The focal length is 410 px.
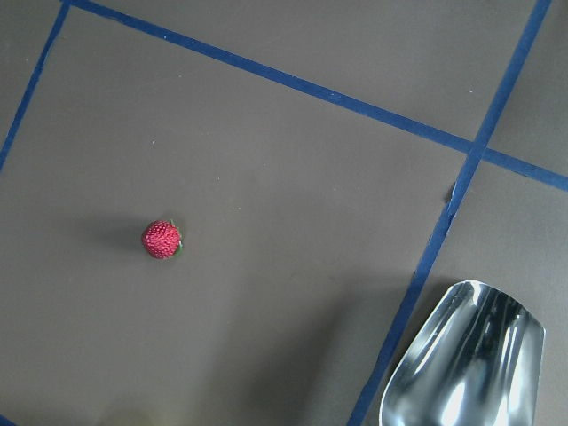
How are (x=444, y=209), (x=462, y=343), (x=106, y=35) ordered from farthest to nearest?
(x=106, y=35)
(x=444, y=209)
(x=462, y=343)

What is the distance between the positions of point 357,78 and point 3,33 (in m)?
0.357

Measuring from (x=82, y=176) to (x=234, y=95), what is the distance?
0.530ft

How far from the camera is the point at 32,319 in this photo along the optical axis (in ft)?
1.259

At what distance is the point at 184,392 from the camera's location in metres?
0.350

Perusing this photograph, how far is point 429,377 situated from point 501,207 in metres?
0.137

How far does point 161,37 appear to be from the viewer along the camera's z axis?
374 millimetres

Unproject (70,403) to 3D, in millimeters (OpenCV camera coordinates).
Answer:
(-194, 174, 370)

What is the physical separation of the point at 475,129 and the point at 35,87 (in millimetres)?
402

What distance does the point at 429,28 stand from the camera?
0.328 metres

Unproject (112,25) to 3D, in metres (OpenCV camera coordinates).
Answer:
(-0.163, -0.175, 0.385)

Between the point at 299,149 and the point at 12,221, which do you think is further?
the point at 12,221

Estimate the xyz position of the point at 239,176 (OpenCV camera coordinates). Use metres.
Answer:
(-0.039, -0.030, 0.352)

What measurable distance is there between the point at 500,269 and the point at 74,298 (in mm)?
362

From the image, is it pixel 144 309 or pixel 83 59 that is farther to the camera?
pixel 83 59

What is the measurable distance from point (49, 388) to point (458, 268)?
37.4 centimetres

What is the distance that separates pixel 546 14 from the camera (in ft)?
1.021

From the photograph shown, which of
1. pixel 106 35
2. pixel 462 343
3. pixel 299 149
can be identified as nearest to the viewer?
pixel 462 343

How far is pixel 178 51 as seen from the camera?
370mm

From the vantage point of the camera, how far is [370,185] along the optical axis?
33.0 cm

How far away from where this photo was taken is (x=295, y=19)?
1.149 ft

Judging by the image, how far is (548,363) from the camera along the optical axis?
11.77 inches

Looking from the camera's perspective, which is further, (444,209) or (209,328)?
(209,328)
